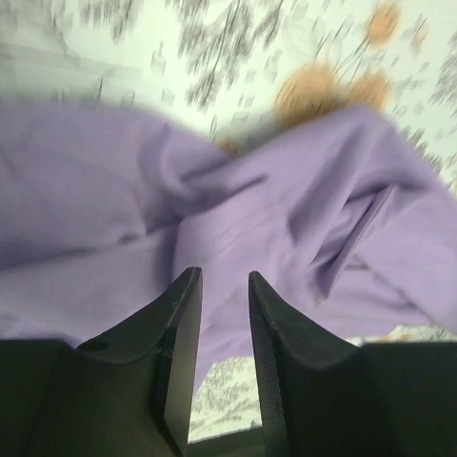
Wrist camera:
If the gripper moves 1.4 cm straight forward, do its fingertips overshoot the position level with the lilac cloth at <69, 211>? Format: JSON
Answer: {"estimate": false}
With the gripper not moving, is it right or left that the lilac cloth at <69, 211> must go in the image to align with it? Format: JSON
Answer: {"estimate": "right"}
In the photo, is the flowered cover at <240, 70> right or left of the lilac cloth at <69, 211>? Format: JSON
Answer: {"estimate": "right"}
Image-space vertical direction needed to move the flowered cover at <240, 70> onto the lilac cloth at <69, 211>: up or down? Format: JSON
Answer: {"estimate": "down"}
